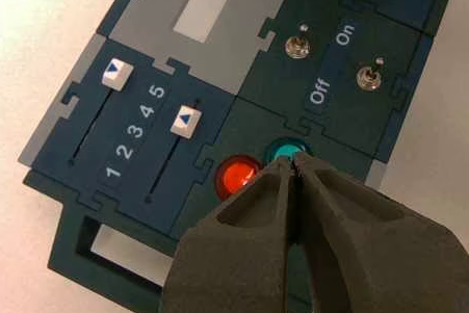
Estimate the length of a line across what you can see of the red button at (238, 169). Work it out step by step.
Actual size: about 2.9 cm
Edge pixels: (216, 187), (253, 159)
Apparent size = sqrt((253 - 216)^2 + (187 - 159)^2) = 46 px
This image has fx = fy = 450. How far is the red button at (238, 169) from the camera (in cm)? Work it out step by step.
Distance from the camera = focal length * actual size / apparent size = 450 * 2.9 / 46 = 28.4 cm
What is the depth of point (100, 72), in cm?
30.6
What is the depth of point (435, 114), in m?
0.397
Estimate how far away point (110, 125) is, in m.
0.296
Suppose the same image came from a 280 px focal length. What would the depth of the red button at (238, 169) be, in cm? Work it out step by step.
Distance from the camera = focal length * actual size / apparent size = 280 * 2.9 / 46 = 17.7 cm
